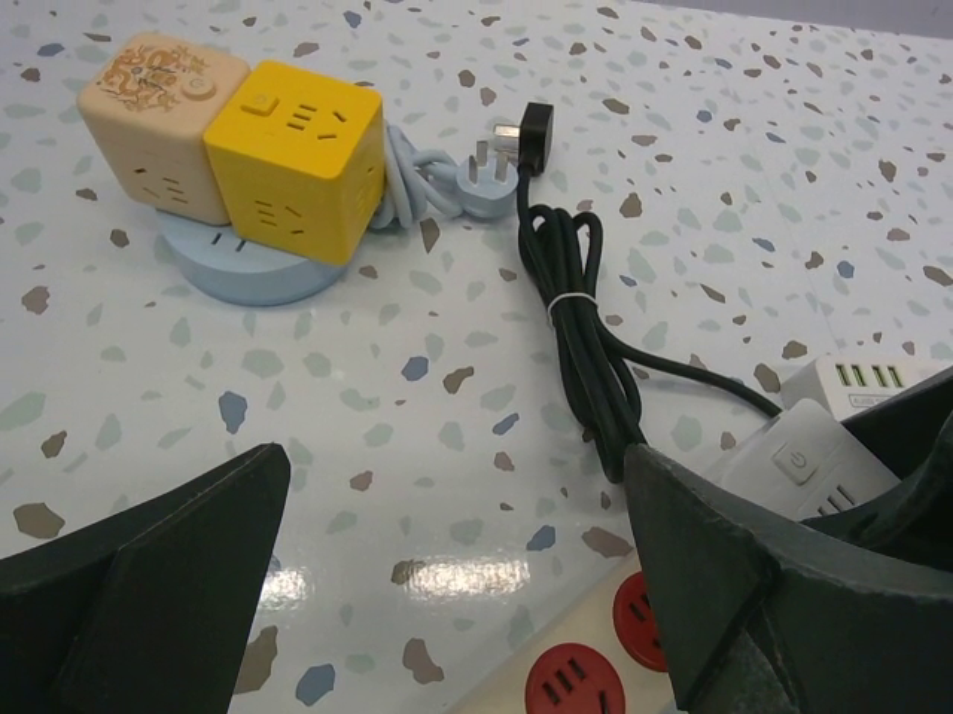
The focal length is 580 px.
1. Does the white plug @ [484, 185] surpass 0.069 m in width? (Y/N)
N
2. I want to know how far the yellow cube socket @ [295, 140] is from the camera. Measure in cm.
23.9 cm.
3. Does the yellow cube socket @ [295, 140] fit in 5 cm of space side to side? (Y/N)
N
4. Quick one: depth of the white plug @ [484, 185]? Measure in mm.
Looks like 334 mm.
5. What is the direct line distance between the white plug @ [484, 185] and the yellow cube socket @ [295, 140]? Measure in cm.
Best guess: 12.3 cm.
